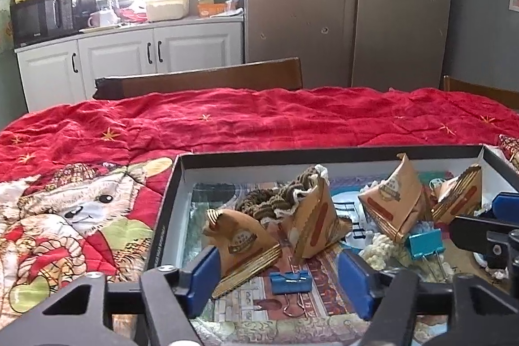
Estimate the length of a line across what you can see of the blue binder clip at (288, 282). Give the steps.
True size ≈ 2.8 cm
Opposite edges: (270, 284), (313, 280)
Size in the image = sqrt((313 - 270)^2 + (284 - 280)^2) = 43 px
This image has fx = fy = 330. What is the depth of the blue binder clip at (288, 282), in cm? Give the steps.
Depth = focal length * true size / size in the image = 330 * 2.8 / 43 = 21.5 cm
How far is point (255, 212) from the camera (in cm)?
22.7
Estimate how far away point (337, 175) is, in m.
0.314
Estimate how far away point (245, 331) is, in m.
0.179
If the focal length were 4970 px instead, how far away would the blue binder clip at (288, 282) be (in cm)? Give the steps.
Depth = focal length * true size / size in the image = 4970 * 2.8 / 43 = 323.6 cm
